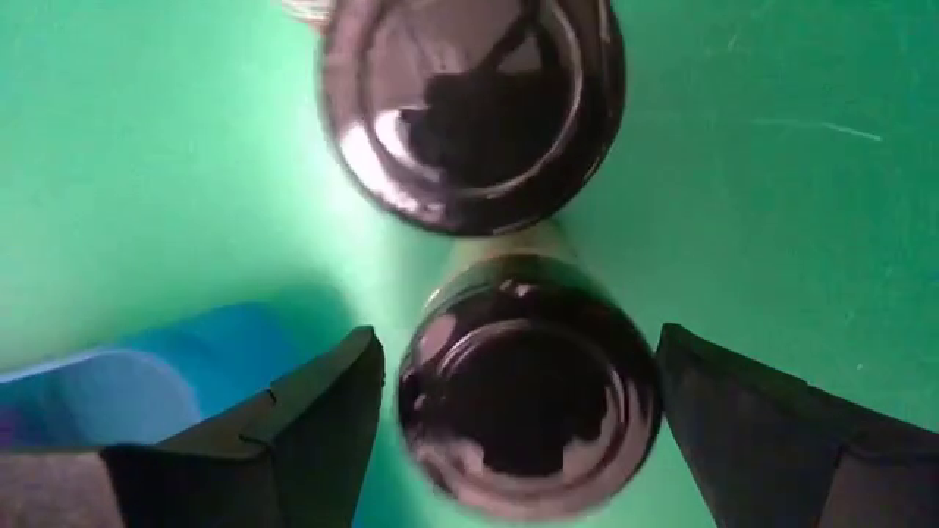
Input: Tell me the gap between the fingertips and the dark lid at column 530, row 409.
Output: The fingertips are 1.1 in from the dark lid at column 530, row 409.
